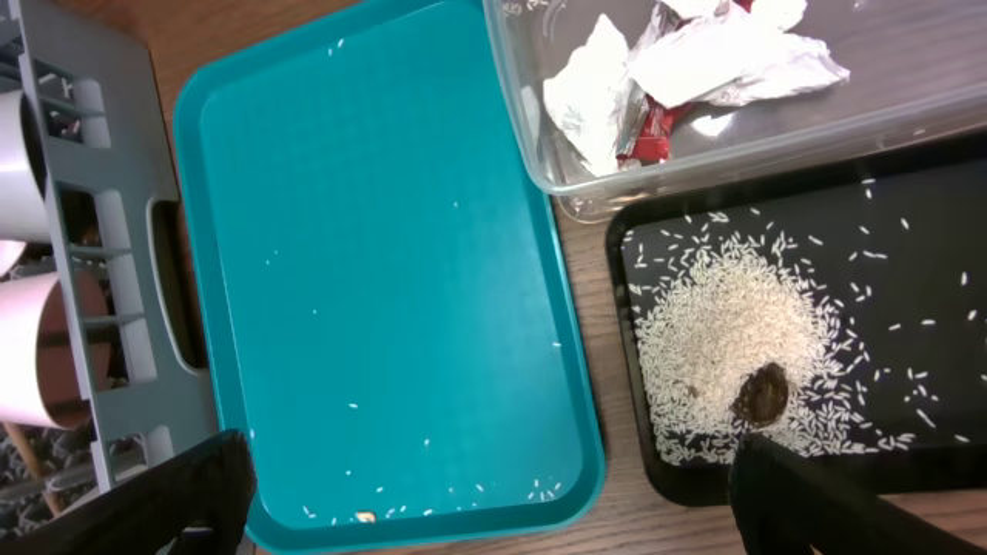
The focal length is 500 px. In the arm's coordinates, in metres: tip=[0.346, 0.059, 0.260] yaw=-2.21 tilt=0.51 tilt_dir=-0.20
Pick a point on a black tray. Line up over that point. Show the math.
Black tray: pixel (930, 178)
Where the gripper would land: (576, 336)
Error right in the image ≈ 0.212 m
Error up in the image ≈ 0.100 m
Image right, in the arm's axes = (cos(yaw), sin(yaw)) = (cos(-2.21), sin(-2.21)) = (-0.597, -0.803)
Image up, in the arm's axes = (-sin(yaw), cos(yaw)) = (0.803, -0.597)
Move = error right × image right + error up × image up = 0.212 × (-0.597, -0.803) + 0.100 × (0.803, -0.597) = (-0.046, -0.230) m
Target = tip + move = (0.346, 0.059) + (-0.046, -0.230) = (0.300, -0.171) m
Length of the move = √((-0.046)² + (-0.230)²) = 0.235 m
Lined up before moving (within 0.02 m)? 0.235 ≥ 0.02, so no
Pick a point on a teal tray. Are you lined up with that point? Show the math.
Teal tray: pixel (398, 361)
Where the gripper would land: (576, 336)
Error right in the image ≈ -0.137 m
Error up in the image ≈ -0.025 m
Image right, in the arm's axes = (cos(yaw), sin(yaw)) = (cos(-2.21), sin(-2.21)) = (-0.597, -0.803)
Image up, in the arm's axes = (-sin(yaw), cos(yaw)) = (0.803, -0.597)
Move = error right × image right + error up × image up = -0.137 × (-0.597, -0.803) + (-0.025) × (0.803, -0.597) = (0.062, 0.125) m
Target = tip + move = (0.346, 0.059) + (0.062, 0.125) = (0.408, 0.184) m
Length of the move = √(0.062² + 0.125²) = 0.140 m
Lined up (within 0.02 m)? 0.140 ≥ 0.02, so no
